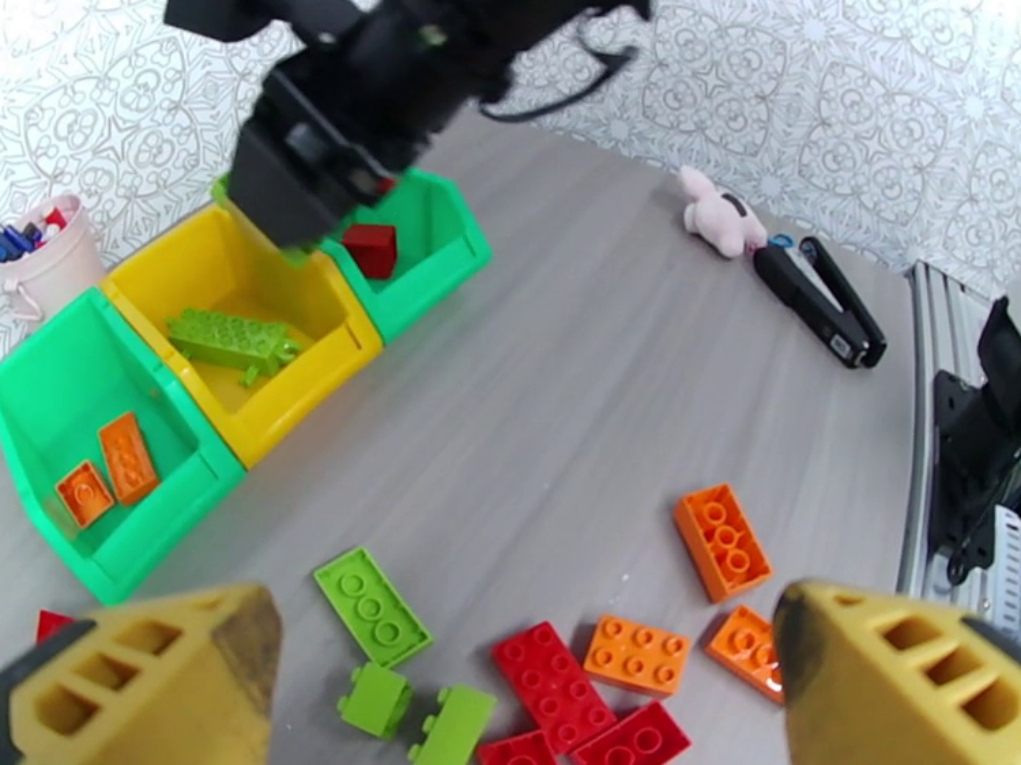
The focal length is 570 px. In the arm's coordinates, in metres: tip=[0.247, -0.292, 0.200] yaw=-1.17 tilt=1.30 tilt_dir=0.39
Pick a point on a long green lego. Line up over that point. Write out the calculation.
Long green lego: at (441, 760)
Spot straight below the gripper: (494, 740)
Gap right in the picture ≈ -0.023 m
Gap up in the picture ≈ -0.012 m
Picture right, in the arm's axes = (cos(yaw), sin(yaw)) = (cos(-1.17), sin(-1.17)) = (0.390, -0.921)
Picture up, in the arm's axes = (-sin(yaw), cos(yaw)) = (0.921, 0.390)
Move = gap right × picture right + gap up × picture up = -0.023 × (0.390, -0.921) + (-0.012) × (0.921, 0.390) = (-0.020, 0.017) m
Target = tip + move = (0.247, -0.292) + (-0.020, 0.017) = (0.227, -0.275) m
Length of the move = √((-0.020)² + 0.017²) = 0.026 m
Already lined up (within 0.02 m)? 0.026 ≥ 0.02, so no
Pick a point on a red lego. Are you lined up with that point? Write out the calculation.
Red lego: at (535, 662)
Spot straight below the gripper: (494, 740)
Gap right in the picture ≈ 0.018 m
Gap up in the picture ≈ 0.041 m
Picture right, in the arm's axes = (cos(yaw), sin(yaw)) = (cos(-1.17), sin(-1.17)) = (0.390, -0.921)
Picture up, in the arm's axes = (-sin(yaw), cos(yaw)) = (0.921, 0.390)
Move = gap right × picture right + gap up × picture up = 0.018 × (0.390, -0.921) + 0.041 × (0.921, 0.390) = (0.045, -0.001) m
Target = tip + move = (0.247, -0.292) + (0.045, -0.001) = (0.292, -0.293) m
Length of the move = √(0.045² + (-0.001)²) = 0.045 m
Lined up (within 0.02 m)? 0.045 ≥ 0.02, so no
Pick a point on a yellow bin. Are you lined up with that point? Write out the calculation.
Yellow bin: at (210, 262)
Spot straight below the gripper: (494, 740)
Gap right in the picture ≈ -0.230 m
Gap up in the picture ≈ 0.300 m
Picture right, in the arm's axes = (cos(yaw), sin(yaw)) = (cos(-1.17), sin(-1.17)) = (0.390, -0.921)
Picture up, in the arm's axes = (-sin(yaw), cos(yaw)) = (0.921, 0.390)
Move = gap right × picture right + gap up × picture up = -0.230 × (0.390, -0.921) + 0.300 × (0.921, 0.390) = (0.187, 0.329) m
Target = tip + move = (0.247, -0.292) + (0.187, 0.329) = (0.434, 0.037) m
Length of the move = √(0.187² + 0.329²) = 0.378 m
Lined up (within 0.02 m)? 0.378 ≥ 0.02, so no
